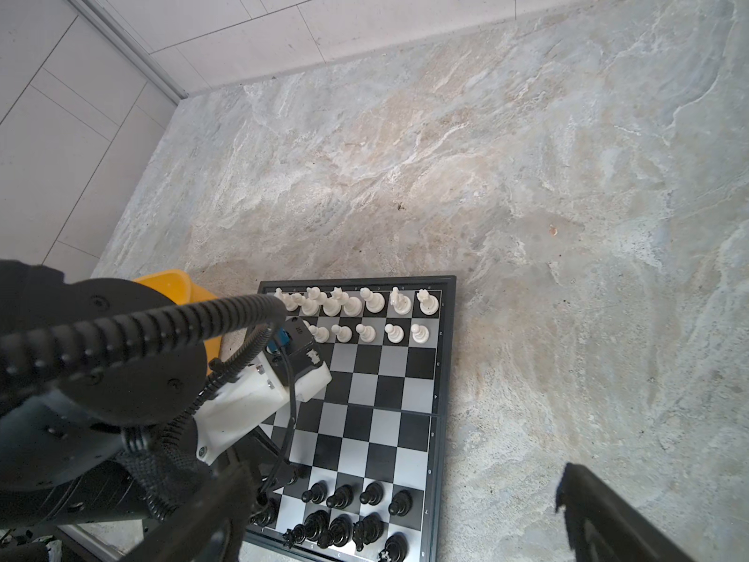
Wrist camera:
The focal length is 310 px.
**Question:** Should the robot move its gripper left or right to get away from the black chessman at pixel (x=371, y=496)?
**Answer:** Right.

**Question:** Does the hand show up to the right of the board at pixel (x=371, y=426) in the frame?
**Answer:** Yes.

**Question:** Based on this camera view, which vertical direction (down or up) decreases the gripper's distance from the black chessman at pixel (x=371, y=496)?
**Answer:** Down.

